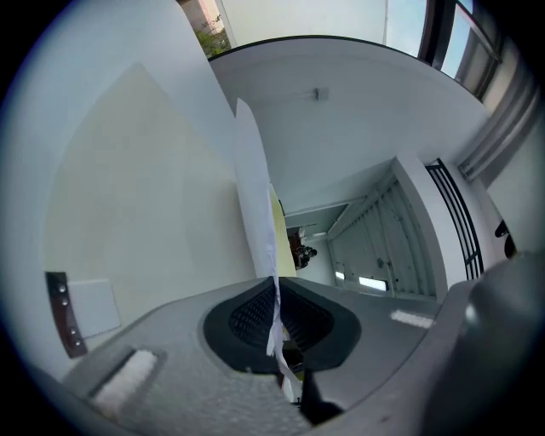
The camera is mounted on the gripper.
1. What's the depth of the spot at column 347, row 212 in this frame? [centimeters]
I'd estimate 312.5 centimeters.
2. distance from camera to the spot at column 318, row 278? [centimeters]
Close to 480.4 centimeters.
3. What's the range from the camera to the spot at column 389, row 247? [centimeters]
The camera is 194.6 centimeters from the spot at column 389, row 247.
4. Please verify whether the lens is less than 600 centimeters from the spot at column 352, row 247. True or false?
True
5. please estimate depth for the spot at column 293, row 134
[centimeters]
That's 94.3 centimeters.
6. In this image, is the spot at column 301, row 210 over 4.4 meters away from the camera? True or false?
False
